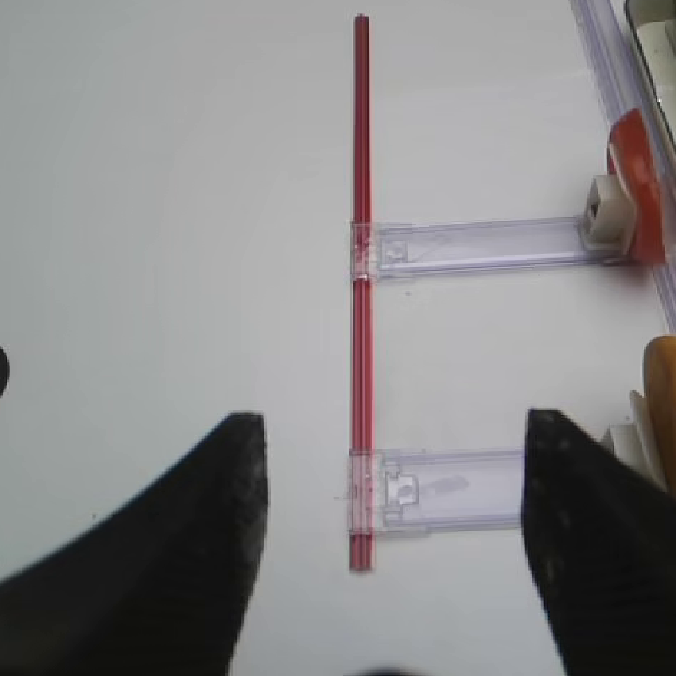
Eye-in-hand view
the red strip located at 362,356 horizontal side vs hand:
left
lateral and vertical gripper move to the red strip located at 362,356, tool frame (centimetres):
1 left, 10 down
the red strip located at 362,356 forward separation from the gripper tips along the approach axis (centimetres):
23
